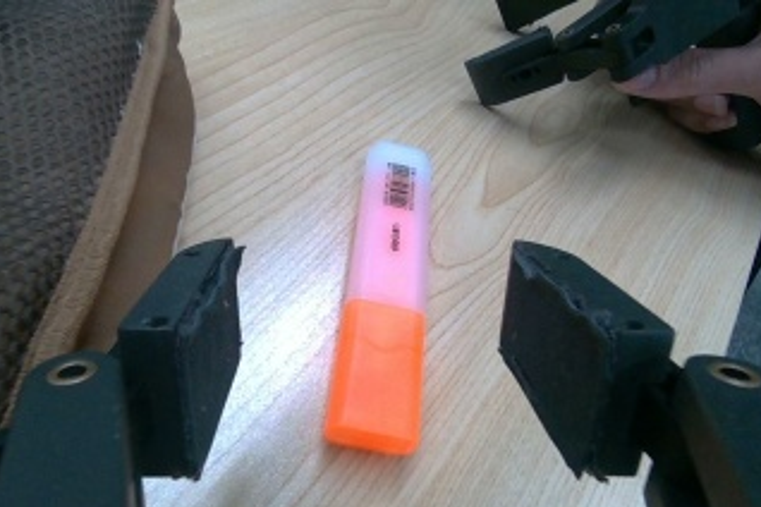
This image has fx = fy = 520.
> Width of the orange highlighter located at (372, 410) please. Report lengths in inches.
about 1.0 in
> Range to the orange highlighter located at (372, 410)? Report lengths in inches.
about 5.2 in
